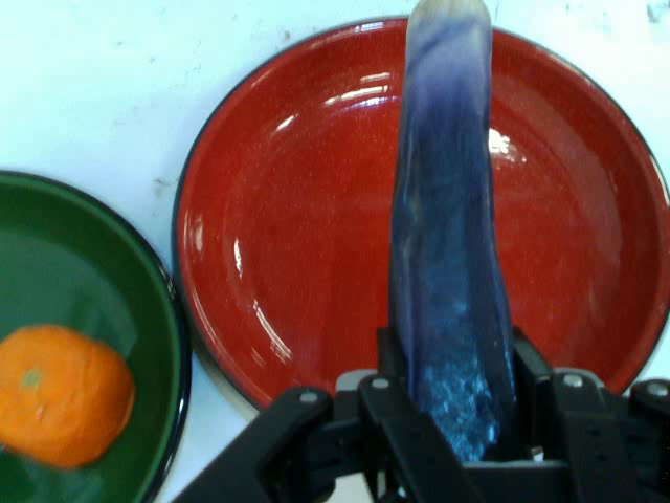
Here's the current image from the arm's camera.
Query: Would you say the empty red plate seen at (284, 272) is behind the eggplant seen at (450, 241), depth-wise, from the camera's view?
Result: Yes
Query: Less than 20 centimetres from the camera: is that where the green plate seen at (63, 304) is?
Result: No
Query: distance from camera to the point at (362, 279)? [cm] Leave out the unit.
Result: 33.3
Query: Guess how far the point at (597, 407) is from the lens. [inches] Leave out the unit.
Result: 4.8
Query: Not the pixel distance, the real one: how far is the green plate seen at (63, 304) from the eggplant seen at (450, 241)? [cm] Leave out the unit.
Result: 23.6
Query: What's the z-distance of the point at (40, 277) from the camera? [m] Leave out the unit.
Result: 0.333
